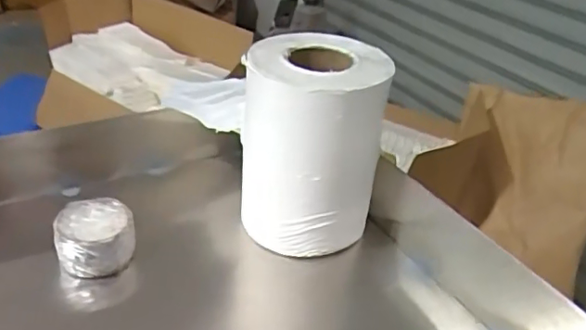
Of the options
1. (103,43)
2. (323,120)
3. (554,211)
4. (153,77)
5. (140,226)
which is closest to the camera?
(323,120)

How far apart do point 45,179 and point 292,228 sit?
350 mm

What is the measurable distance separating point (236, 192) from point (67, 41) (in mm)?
1422

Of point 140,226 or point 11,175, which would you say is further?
point 140,226

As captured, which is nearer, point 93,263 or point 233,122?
point 93,263

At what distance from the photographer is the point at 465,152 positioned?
1.40 m

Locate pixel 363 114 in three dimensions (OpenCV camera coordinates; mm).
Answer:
(74, -53, 578)

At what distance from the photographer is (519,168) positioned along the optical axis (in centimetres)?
175.2

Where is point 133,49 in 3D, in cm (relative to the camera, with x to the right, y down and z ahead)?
(-61.9, -44.7, 213.3)

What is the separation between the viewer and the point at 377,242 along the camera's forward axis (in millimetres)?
731

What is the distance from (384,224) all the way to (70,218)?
401 millimetres

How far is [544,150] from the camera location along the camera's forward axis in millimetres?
1568

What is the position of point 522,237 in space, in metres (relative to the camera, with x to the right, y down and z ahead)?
(0.698, 0.222, 1.696)

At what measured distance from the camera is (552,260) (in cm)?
166.6

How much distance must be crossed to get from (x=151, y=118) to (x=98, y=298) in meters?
0.27

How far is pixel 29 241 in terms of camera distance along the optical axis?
0.89 meters

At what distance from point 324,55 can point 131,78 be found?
4.416 ft

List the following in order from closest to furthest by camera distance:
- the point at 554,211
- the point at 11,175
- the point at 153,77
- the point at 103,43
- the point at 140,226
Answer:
the point at 11,175, the point at 140,226, the point at 554,211, the point at 153,77, the point at 103,43

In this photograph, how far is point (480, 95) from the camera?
1726mm

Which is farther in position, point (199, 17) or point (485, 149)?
point (199, 17)

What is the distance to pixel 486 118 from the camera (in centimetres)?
178.6

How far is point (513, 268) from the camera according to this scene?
58.1cm

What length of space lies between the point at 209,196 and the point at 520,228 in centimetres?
116.6
